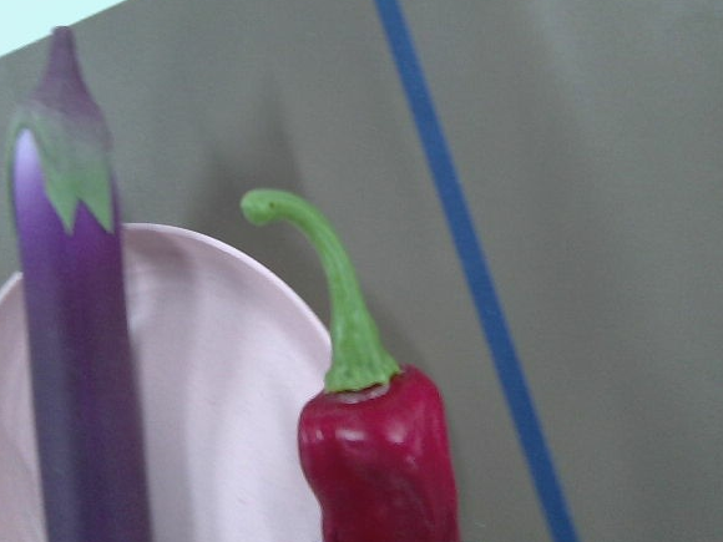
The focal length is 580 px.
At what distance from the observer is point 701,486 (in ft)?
0.690

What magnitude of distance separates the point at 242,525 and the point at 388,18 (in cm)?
22.0

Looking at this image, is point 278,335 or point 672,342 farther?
point 278,335

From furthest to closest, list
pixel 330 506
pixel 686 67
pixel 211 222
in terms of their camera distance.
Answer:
pixel 211 222 > pixel 686 67 > pixel 330 506

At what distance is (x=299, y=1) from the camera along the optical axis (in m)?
0.244

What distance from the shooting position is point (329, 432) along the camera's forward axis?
150mm

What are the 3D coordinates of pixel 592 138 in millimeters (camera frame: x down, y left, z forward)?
(-50, -87, 218)

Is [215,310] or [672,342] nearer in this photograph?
[672,342]

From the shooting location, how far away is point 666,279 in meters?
0.212

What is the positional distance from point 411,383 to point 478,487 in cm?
8.9

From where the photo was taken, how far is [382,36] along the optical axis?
0.774ft

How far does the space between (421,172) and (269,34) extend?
91 millimetres

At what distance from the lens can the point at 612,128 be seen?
21.7 cm

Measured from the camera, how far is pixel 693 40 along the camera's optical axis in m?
0.210

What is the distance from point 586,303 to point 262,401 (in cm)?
13.5

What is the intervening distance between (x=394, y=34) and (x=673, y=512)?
212 mm

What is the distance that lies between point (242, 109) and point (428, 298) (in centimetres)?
11.5

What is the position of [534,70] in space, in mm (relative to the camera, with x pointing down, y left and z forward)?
(-77, -67, 223)

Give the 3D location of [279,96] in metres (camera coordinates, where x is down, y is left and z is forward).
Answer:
(-0.075, 0.035, 0.246)

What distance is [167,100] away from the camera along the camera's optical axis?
25.9cm

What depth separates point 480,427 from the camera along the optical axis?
229mm

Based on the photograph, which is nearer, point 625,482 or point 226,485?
point 625,482

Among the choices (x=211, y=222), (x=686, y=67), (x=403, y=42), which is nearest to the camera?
(x=686, y=67)
